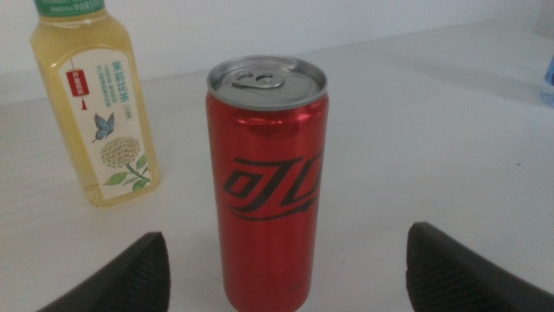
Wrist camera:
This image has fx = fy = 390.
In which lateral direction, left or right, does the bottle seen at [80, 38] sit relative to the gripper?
The lateral correction needed for the bottle seen at [80, 38] is to the left.
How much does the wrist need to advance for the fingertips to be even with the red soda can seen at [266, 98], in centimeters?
For the fingertips to be even with the red soda can seen at [266, 98], the arm must advance 6.3 cm.
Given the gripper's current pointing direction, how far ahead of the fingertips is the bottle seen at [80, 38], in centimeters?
The approach-axis offset between the TCP and the bottle seen at [80, 38] is 16.0 cm.
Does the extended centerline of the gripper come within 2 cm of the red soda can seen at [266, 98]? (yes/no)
No.
